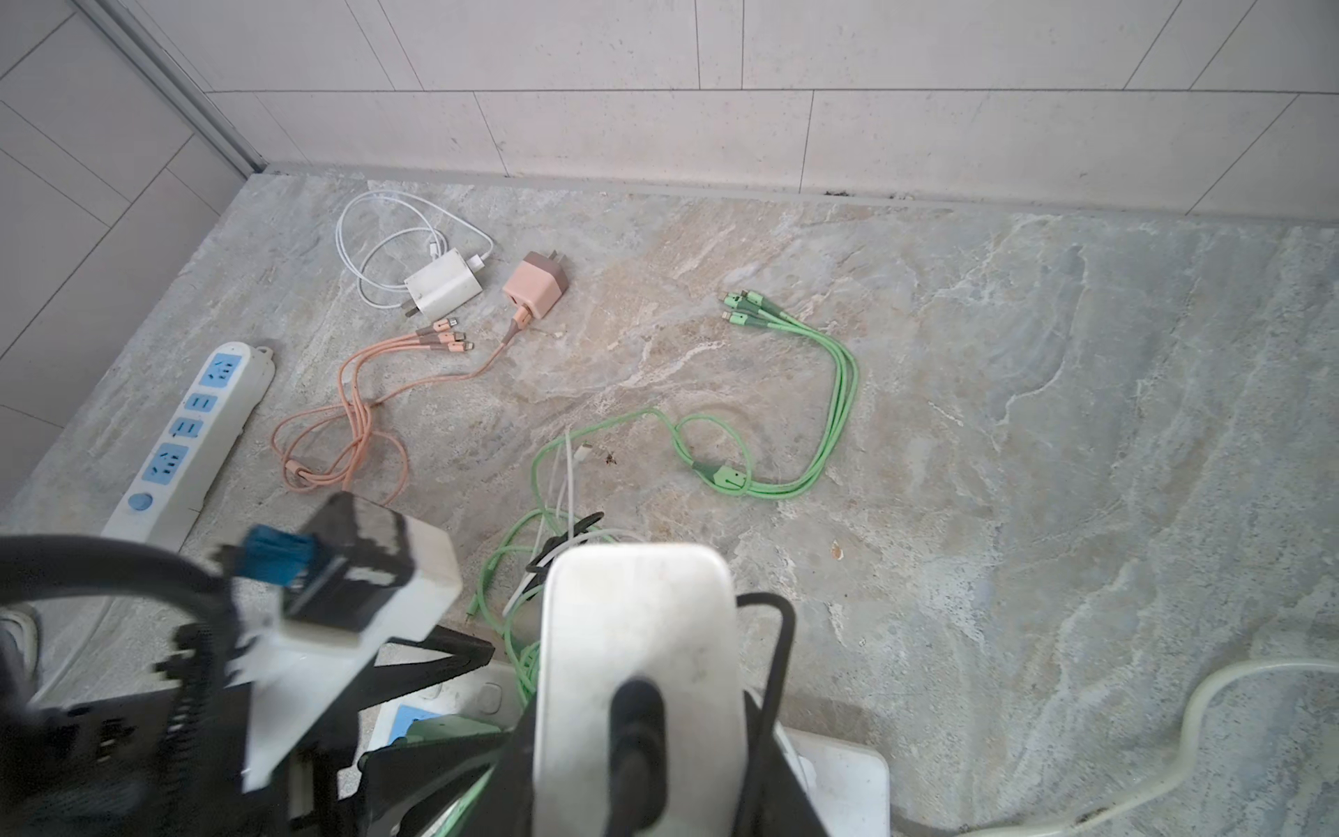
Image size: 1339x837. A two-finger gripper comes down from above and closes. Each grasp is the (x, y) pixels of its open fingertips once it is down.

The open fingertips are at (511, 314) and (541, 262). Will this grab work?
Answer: Yes

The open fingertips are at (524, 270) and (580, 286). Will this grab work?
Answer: Yes

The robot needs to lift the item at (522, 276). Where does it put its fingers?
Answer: [[497, 303], [543, 329]]

